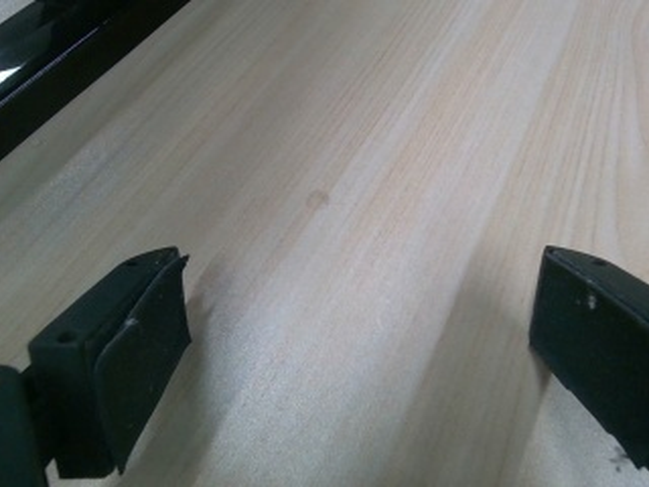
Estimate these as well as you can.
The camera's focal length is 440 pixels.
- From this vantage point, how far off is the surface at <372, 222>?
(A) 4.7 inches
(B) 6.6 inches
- (A) 4.7 inches
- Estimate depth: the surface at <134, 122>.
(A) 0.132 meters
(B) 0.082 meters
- (A) 0.132 meters
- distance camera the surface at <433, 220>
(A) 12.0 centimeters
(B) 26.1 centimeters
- (A) 12.0 centimeters
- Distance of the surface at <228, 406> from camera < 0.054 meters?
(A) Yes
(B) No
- (B) No
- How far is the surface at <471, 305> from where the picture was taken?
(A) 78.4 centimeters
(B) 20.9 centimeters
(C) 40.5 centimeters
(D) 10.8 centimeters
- (D) 10.8 centimeters
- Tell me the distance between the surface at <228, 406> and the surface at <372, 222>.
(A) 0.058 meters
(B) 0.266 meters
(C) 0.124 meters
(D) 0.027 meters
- (A) 0.058 meters
